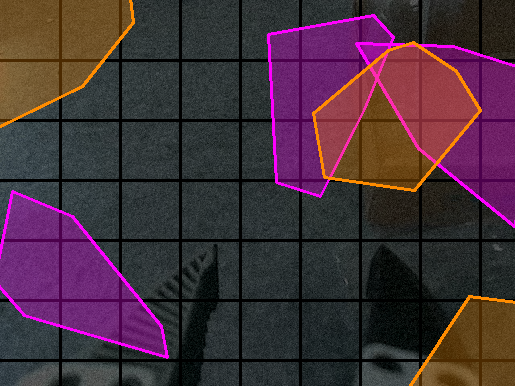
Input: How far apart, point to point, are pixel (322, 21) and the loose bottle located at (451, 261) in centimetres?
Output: 23.3 cm
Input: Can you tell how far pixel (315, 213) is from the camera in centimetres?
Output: 21.9 cm
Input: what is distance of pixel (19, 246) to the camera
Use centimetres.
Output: 24.8 cm
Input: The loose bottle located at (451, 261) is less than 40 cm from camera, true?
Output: yes
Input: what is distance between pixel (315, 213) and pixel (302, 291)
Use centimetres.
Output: 4.8 cm
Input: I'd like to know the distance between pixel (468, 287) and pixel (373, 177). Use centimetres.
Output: 7.0 cm
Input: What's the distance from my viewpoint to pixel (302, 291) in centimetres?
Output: 19.9 cm
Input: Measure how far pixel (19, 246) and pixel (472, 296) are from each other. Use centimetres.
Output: 27.5 cm
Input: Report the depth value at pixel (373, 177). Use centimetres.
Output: 18.8 cm
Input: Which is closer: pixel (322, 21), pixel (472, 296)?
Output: pixel (472, 296)
